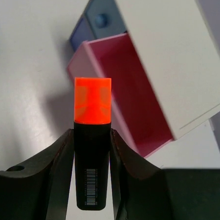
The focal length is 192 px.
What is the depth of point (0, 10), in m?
0.331
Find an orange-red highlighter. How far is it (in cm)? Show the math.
Pixel: (92, 139)
Edges: (92, 78), (92, 210)
Apparent size = 210 - 78 = 132 px
True size: about 9.8 cm
Depth = focal length * true size / apparent size = 192 * 9.8 / 132 = 14.3 cm
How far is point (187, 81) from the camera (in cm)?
26.6
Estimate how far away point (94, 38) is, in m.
0.306
